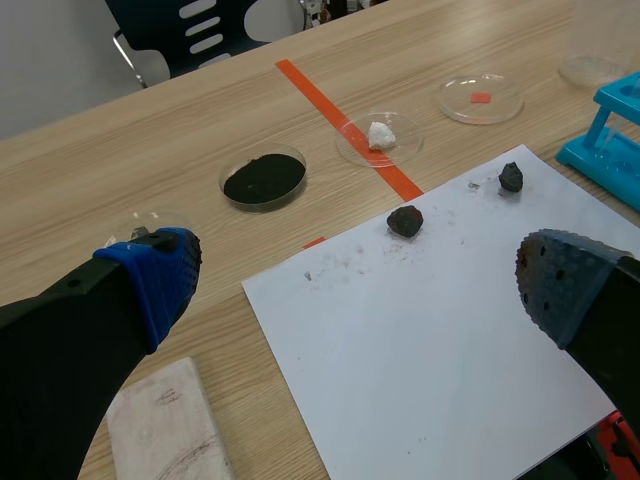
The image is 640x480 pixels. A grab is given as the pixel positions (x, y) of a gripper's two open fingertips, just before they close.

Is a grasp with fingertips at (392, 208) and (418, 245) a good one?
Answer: Yes

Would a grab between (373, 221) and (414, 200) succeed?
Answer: No

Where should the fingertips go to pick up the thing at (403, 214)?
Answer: [[400, 200], [409, 253]]

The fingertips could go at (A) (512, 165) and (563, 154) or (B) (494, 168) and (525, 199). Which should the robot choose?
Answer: B

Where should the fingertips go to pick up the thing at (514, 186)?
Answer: [[485, 187], [529, 179]]

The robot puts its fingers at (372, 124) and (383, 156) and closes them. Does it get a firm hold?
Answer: Yes

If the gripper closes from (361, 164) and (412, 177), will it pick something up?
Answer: No

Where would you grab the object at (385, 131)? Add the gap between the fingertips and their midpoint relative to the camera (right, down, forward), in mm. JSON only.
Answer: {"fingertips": [[374, 162], [383, 119]], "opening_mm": 72, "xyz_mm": [59, -112, 412]}

